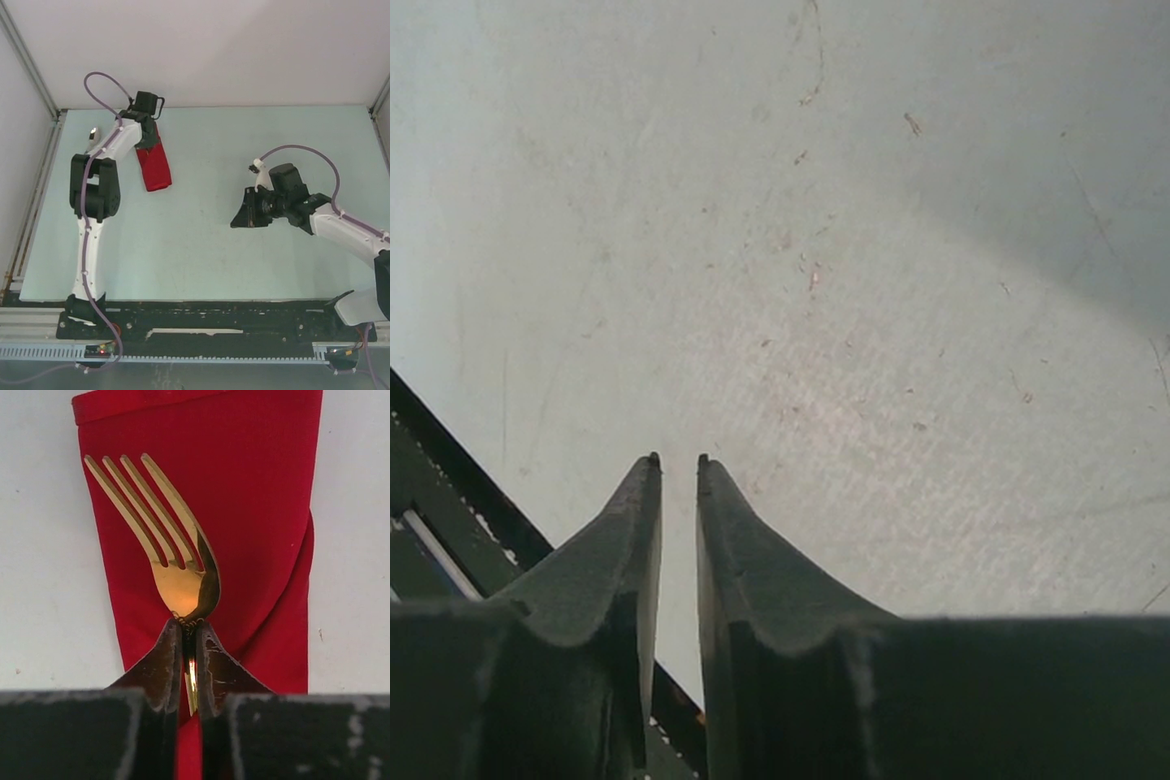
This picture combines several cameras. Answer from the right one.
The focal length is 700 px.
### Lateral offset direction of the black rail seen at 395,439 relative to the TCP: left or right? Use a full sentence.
To reach the black rail seen at 395,439, the hand has to go left.

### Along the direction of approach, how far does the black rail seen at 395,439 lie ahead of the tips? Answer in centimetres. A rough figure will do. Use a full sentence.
The along-axis distance from the fingertips to the black rail seen at 395,439 works out to 17 cm.

